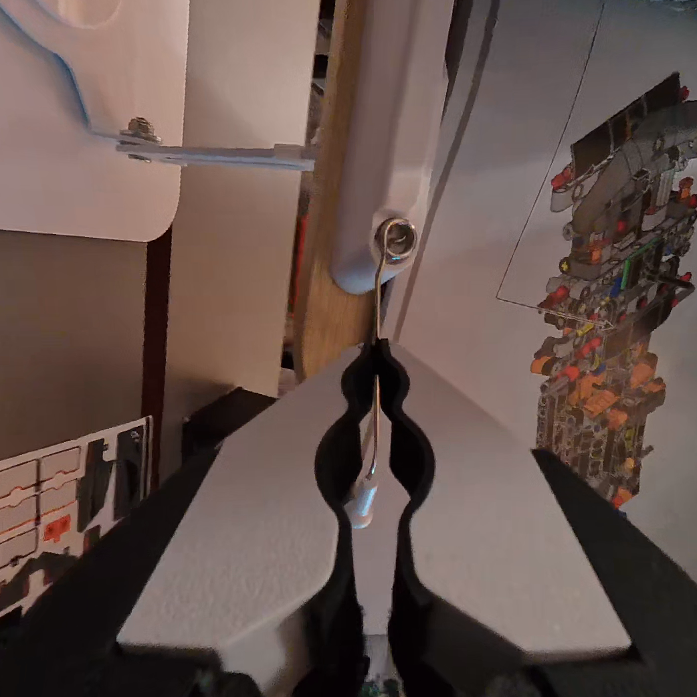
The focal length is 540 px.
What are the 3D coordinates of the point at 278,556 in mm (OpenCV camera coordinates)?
(-10, 29, 73)

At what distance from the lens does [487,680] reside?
0.210ft

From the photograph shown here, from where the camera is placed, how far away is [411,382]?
11.3 cm

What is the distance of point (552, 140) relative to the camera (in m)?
0.161

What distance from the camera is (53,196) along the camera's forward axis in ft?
0.826

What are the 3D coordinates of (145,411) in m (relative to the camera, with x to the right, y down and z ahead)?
(-0.123, 0.042, 0.335)

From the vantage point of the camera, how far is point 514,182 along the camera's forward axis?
0.162 metres

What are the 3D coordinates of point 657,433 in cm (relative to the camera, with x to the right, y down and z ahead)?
(12.0, 3.4, 20.0)

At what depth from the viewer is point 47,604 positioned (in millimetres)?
68

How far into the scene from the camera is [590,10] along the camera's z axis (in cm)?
15.4

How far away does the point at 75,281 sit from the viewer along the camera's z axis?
273 mm

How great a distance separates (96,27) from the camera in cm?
25.1
